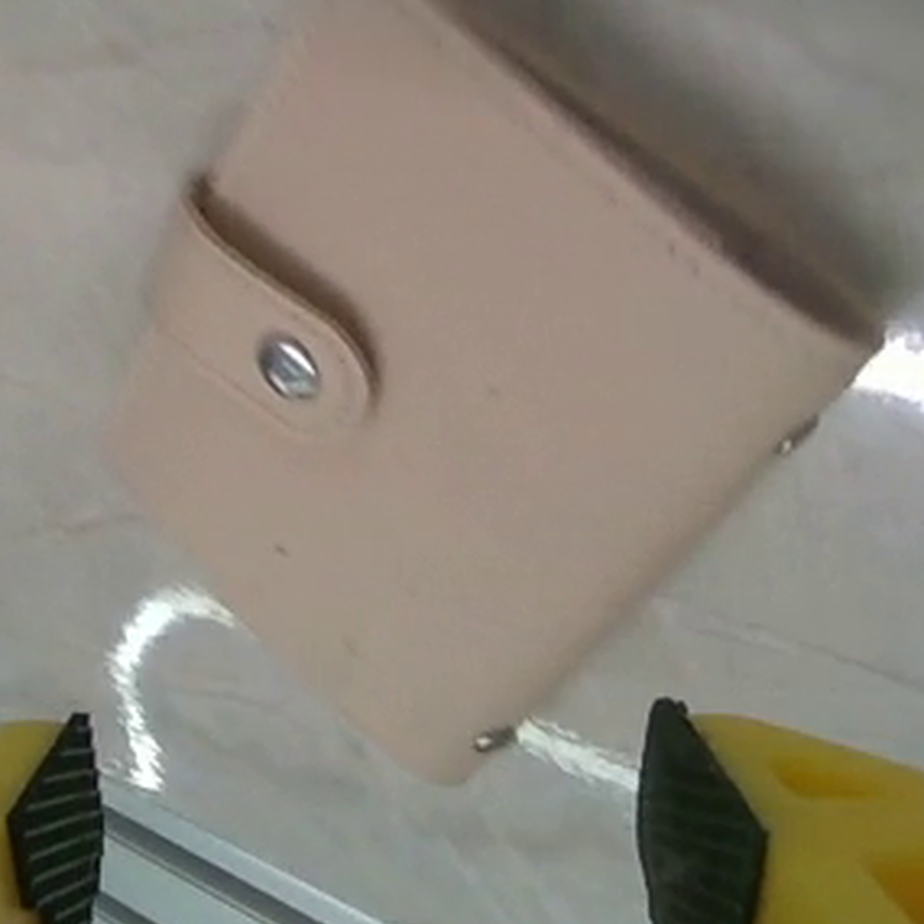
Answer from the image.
How far should the jaws open to grab the wallet near (468, 361)? Use meters. Around 0.081 m across.
Looking at this photo, what's the depth of the tan leather closing strap near (222, 306)? Use meters. It's 0.177 m away.
How long does the tan leather closing strap near (222, 306) measure from end to end? Use meters. Estimated 0.037 m.
Looking at this photo, what's the depth of the wallet near (468, 361)? Use meters. 0.161 m or so.
